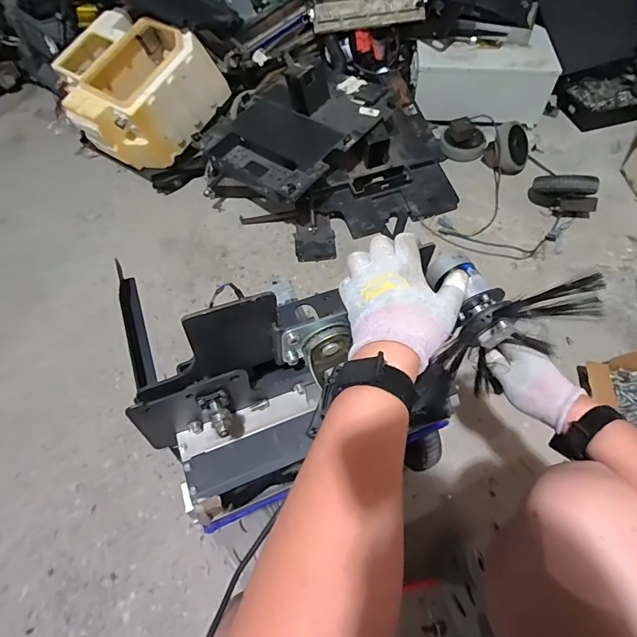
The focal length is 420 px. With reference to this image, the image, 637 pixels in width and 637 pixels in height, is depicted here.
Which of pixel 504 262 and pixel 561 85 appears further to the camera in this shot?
pixel 561 85

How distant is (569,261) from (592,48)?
992mm

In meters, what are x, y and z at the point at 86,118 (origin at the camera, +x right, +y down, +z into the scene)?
(-0.653, -0.568, 1.205)

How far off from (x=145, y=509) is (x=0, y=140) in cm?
141.7

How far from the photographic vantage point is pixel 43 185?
1.430m

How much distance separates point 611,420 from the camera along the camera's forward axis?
1.408ft

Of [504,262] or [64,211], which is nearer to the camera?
[504,262]

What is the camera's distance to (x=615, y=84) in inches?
51.87

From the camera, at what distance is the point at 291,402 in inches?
20.58

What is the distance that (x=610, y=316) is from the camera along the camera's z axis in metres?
0.984

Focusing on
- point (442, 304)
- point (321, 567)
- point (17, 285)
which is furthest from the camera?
point (17, 285)

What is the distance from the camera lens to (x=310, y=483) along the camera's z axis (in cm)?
28.1

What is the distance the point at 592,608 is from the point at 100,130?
1.437 meters

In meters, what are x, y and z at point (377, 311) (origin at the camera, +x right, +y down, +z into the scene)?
(0.053, -0.006, 0.366)

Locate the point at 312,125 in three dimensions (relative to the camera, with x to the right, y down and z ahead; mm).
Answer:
(-14, -526, 1119)

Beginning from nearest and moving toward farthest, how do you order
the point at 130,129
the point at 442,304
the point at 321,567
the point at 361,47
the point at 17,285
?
the point at 321,567 < the point at 442,304 < the point at 17,285 < the point at 130,129 < the point at 361,47

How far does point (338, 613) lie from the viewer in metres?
0.240

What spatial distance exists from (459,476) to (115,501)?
0.708 m

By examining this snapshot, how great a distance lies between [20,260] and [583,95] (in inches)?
71.72

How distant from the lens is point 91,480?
2.985ft

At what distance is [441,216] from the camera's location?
1.188 meters

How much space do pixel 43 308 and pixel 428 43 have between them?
4.417ft

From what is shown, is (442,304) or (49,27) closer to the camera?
(442,304)
